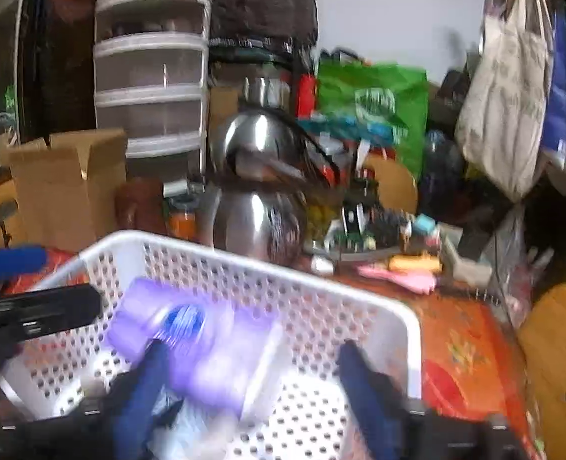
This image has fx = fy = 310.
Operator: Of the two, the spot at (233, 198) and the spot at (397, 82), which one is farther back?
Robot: The spot at (397, 82)
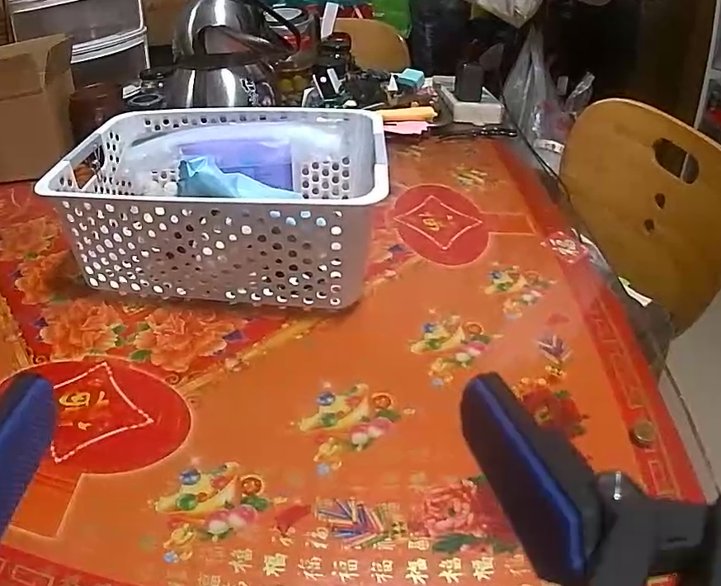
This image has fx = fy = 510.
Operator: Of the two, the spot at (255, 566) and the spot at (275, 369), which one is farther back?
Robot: The spot at (275, 369)
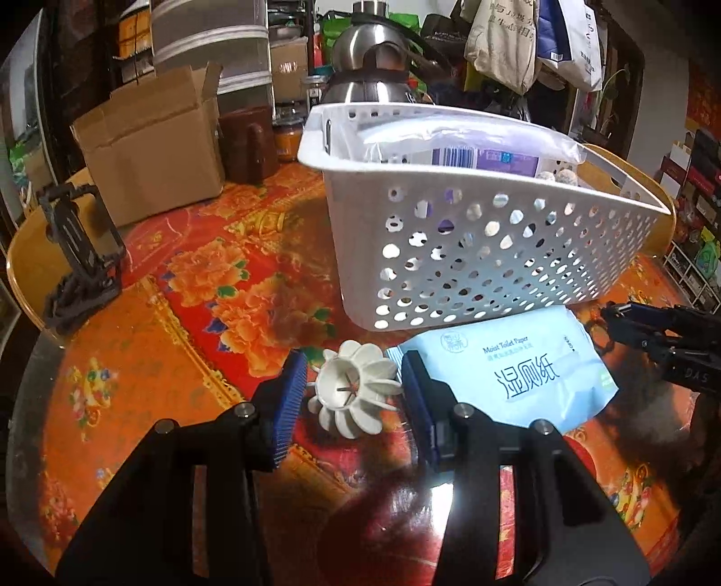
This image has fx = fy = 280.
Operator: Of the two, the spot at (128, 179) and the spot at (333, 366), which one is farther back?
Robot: The spot at (128, 179)
